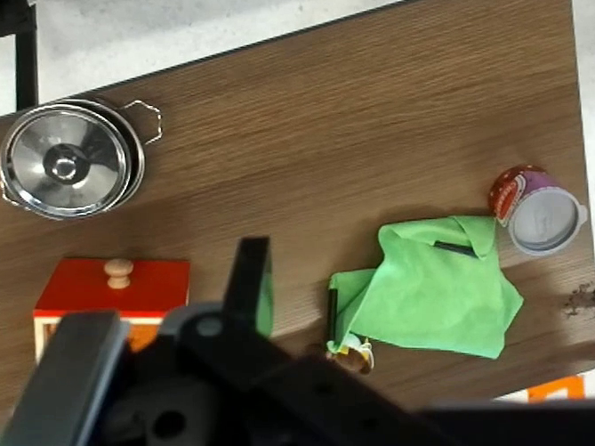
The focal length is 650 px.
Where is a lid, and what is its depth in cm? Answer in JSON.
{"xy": [66, 152], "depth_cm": 50.0}
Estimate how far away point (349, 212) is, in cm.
59.5
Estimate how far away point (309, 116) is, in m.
0.552
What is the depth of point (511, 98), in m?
0.569
